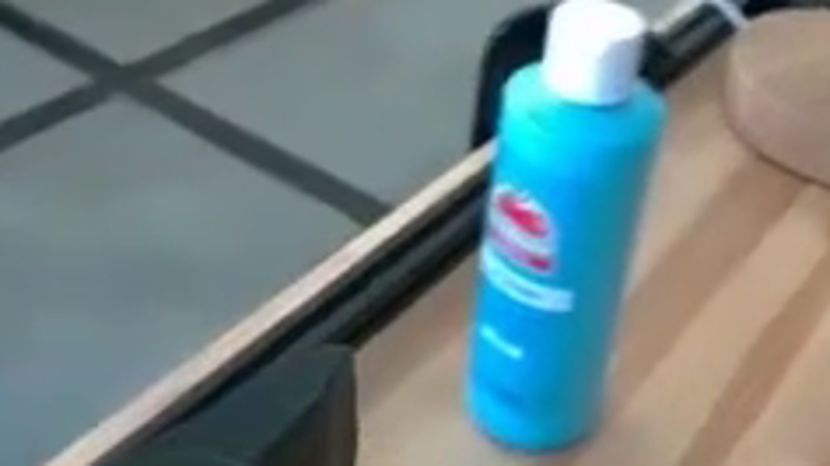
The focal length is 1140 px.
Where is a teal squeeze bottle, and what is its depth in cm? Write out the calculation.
Pixel: (583, 110)
Endpoints: (487, 208), (630, 240)
Size in pixels = sqrt((630 - 487)^2 + (240 - 208)^2) = 147 px
True size ≈ 4.6 cm
Depth = focal length * true size / size in pixels = 1140 * 4.6 / 147 = 35.7 cm
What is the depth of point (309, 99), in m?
2.156
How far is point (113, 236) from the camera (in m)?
1.759
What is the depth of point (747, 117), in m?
0.589
